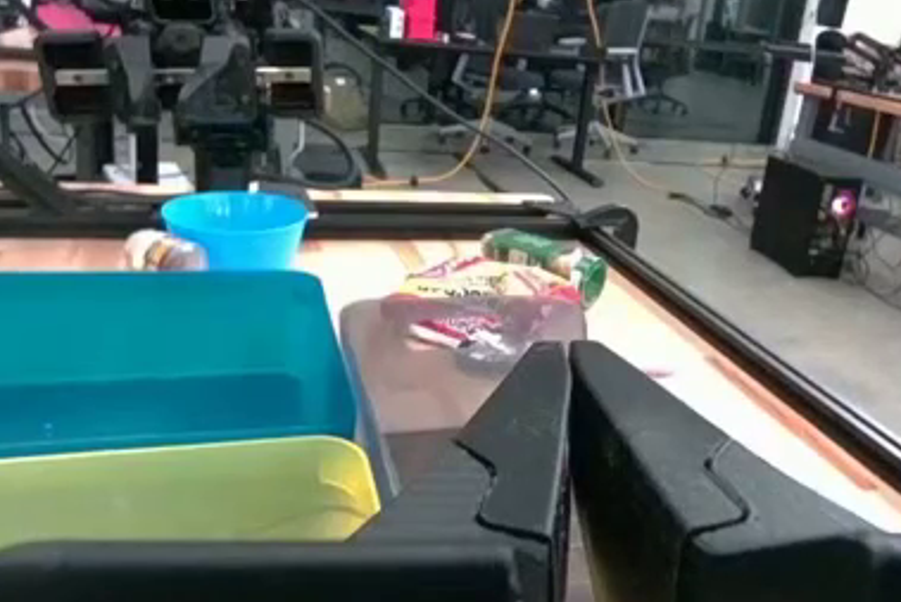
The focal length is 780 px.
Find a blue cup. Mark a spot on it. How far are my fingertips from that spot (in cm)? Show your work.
Where the fingertips would meet: at (584, 390), depth ≈ 10.9 cm
Blue cup: at (257, 234), depth ≈ 61.9 cm
Forward = object depth - fingertip depth = 61.9 - 10.9 = 51.0 cm
Right of the fingertips ≈ -21.1 cm
Down from the fingertips ≈ -3.7 cm
Total distance = √(forward² + right² + down²) = √(51.0² + (-21.1)² + (-3.7)²) = 55.3 cm
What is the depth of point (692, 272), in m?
3.374
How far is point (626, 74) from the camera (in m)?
4.936
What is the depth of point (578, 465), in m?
0.093
